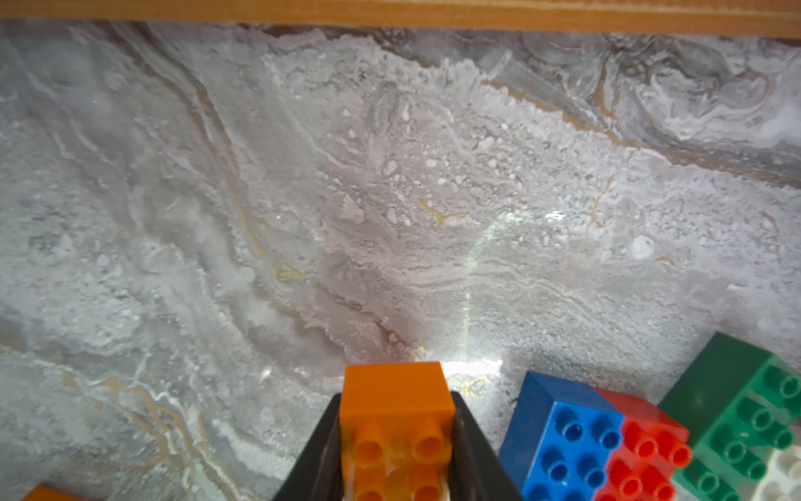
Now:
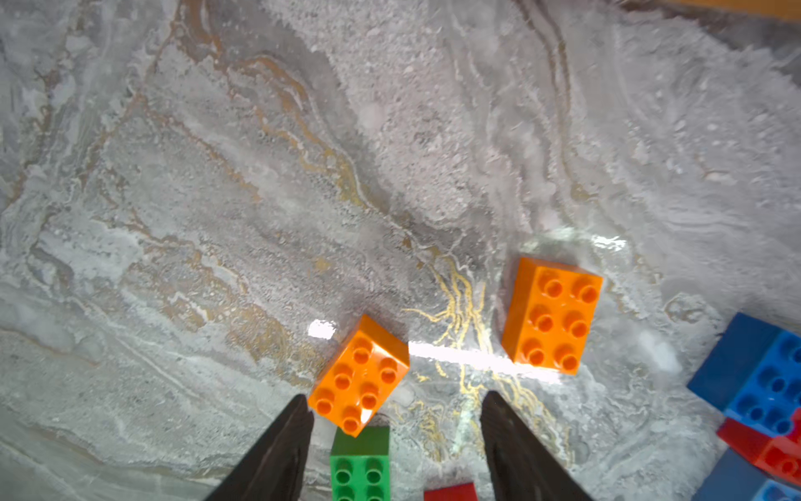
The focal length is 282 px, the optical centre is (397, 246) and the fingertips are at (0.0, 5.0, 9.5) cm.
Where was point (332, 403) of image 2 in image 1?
out of view
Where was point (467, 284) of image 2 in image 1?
[174, 414]
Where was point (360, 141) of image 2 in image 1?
out of view
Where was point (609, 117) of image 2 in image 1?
[297, 172]
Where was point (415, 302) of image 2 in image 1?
[109, 454]
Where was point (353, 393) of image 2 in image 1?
out of view
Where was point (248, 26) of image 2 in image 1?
out of view
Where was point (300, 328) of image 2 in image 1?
out of view
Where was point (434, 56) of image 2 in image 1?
[20, 132]
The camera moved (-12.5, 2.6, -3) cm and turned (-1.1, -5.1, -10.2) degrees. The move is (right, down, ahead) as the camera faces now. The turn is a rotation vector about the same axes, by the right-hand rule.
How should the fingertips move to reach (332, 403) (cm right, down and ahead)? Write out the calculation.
Match in image 1: out of view, so can't triangulate
Depth by eye ≈ 14.0 cm
Right of the camera ≈ -3.2 cm
Down from the camera ≈ 7.3 cm
From the fingertips = (right, down, depth) − fingertips = (-3.2, 7.3, 14.0) − (0.0, 5.0, 9.5) = (-3.2, 2.3, 4.5) cm
Would closing now pinch that exact spot? no
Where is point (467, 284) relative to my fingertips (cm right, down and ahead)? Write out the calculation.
Match in image 1: (174, 414)
Lens distortion: small
Without the rotation = (174, 414) rotated by (1.1, 5.1, 10.2) degrees = (191, 359)
Parallax in x = 191 − 467 = -276 px
Pixels from centre = 191 − 397 = -206 px
Depth = (focal length × move right − pixels from centre × move ahead) ÷ parallax = (282 × (-12.5) − (-206) × (-3)) ÷ (-276) = (-3525 − 618) ÷ (-276) = -4143 ÷ (-276) = 15.0 cm
Right of the camera = (x − centre x) × depth ÷ focal length = (467 − 397) × 15.0 ÷ 282 = 3.7 cm
Down from the camera = (y − centre y) × depth ÷ focal length = (284 − 246) × 15.0 ÷ 282 = 2.0 cm
From the fingertips = (right, down, depth) − fingertips = (3.7, 2.0, 15.0) − (0.0, 5.0, 9.5) = (3.7, -3.0, 5.5) cm
Would closing now pinch that exact spot? no
